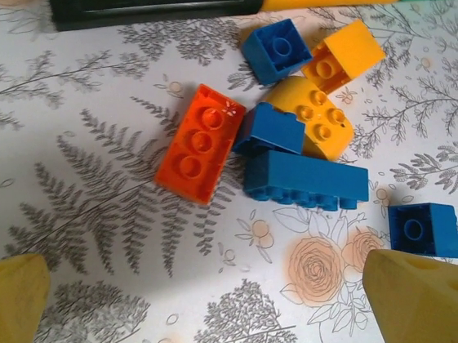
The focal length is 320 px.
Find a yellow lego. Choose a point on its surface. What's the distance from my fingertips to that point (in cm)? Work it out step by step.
Where the fingertips would meet: pixel (205, 266), depth ~ 9.4 cm
Yellow lego: pixel (297, 95), depth ~ 19.8 cm
Ahead = object depth - fingertip depth = 19.8 - 9.4 = 10.4 cm
Right of the fingertips ~ 5.9 cm
Down from the fingertips ~ -6.8 cm
Straight-line distance = sqrt(ahead**2 + right**2 + down**2) = sqrt(10.4**2 + 5.9**2 + (-6.8)**2) = 13.8 cm
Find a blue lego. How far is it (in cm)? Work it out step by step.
Pixel: (275, 51)
Opposite edges: (250, 65), (300, 36)
Span in pixels = sqrt((300 - 250)**2 + (65 - 36)**2) = 58 px
Real span ~ 3.7 cm
Distance from the camera = focal length * real span / span in pixels = 320 * 3.7 / 58 = 20.4 cm
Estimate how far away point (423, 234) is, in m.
0.193
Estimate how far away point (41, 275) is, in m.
0.091
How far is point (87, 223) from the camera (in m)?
0.164
